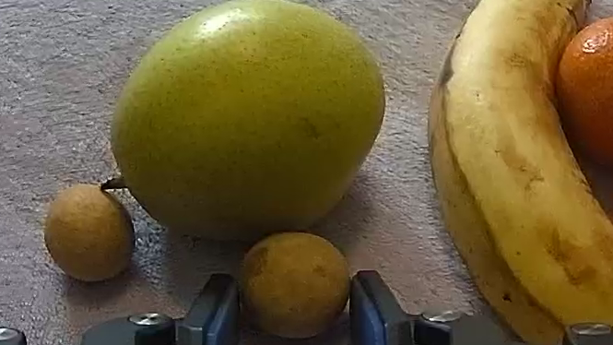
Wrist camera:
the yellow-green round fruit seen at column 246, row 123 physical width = 2 in.
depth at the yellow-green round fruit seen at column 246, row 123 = 6 in.
